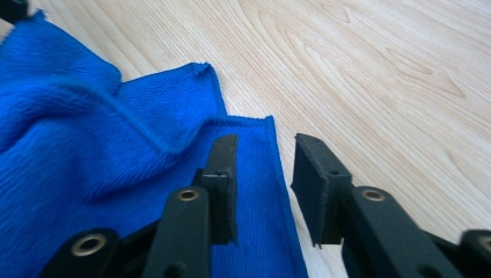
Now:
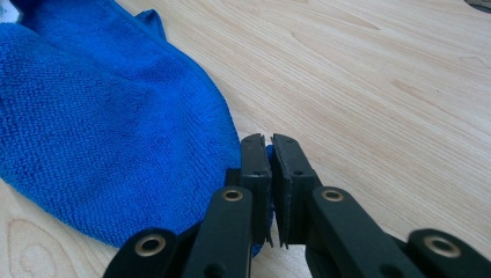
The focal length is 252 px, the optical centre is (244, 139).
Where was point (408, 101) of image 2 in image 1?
out of view
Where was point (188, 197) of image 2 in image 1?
out of view
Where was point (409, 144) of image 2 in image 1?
out of view
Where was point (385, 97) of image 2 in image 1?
out of view
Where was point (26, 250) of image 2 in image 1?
out of view
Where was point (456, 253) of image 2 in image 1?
on the gripper
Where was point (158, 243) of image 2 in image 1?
on the gripper
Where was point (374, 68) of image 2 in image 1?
out of view
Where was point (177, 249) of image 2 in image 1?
on the gripper
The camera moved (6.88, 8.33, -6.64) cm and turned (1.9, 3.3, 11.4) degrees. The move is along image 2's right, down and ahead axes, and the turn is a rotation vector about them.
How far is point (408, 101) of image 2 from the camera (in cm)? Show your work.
Match in image 1: out of view, so can't triangulate
Estimated depth ≈ 17.3 cm
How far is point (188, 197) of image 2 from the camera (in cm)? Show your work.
Match in image 1: out of view, so can't triangulate
Estimated depth ≈ 10.5 cm
